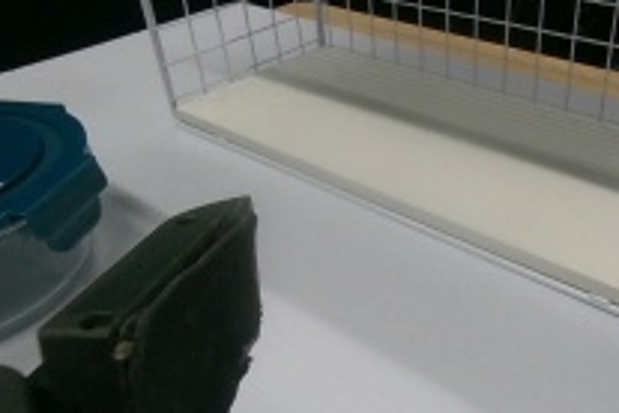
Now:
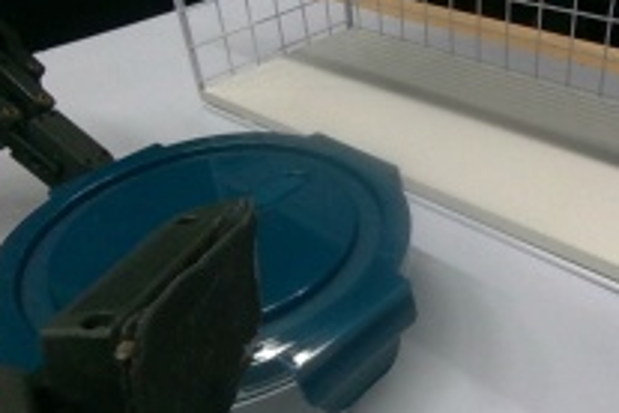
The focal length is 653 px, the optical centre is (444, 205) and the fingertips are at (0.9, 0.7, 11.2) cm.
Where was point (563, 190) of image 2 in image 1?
[530, 202]
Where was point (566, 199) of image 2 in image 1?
[533, 211]
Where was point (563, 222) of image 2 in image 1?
[530, 234]
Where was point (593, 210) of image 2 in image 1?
[559, 222]
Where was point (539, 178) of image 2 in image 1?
[507, 191]
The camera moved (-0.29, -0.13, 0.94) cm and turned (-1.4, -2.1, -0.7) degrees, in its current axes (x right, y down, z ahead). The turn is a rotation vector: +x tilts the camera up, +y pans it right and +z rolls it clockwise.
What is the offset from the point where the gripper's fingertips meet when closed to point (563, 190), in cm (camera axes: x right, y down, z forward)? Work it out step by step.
In image 1: (530, 202)
Lens distortion: small
Corrected for the turn = (530, 202) rotated by (1.4, 2.1, 0.7) degrees = (555, 187)
Parallax in x = 555 - 563 = -8 px, too small to triangulate
Estimated depth ≈ 35.4 cm
Right of the camera = (x - centre x) * depth / focal length = (563 - 444) * 35.4 / 653 = 6.5 cm
Down from the camera = (y - centre y) * depth / focal length = (190 - 205) * 35.4 / 653 = -0.8 cm
From the fingertips = (right, down, depth) - fingertips = (6.5, -0.8, 35.4) - (0.9, 0.7, 11.2) = (5.6, -1.5, 24.2) cm
Would the fingertips close on that exact spot? no
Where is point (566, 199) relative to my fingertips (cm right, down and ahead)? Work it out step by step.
In image 1: (533, 211)
Lens distortion: small
Corrected for the turn = (533, 211) rotated by (1.4, 2.1, 0.7) degrees = (558, 196)
Parallax in x = 558 - 566 = -8 px, too small to triangulate
Estimated depth ≈ 34.7 cm
Right of the camera = (x - centre x) * depth / focal length = (566 - 444) * 34.7 / 653 = 6.5 cm
Down from the camera = (y - centre y) * depth / focal length = (199 - 205) * 34.7 / 653 = -0.3 cm
From the fingertips = (right, down, depth) - fingertips = (6.5, -0.3, 34.7) - (0.9, 0.7, 11.2) = (5.6, -1.0, 23.5) cm
Would the fingertips close on that exact spot? no
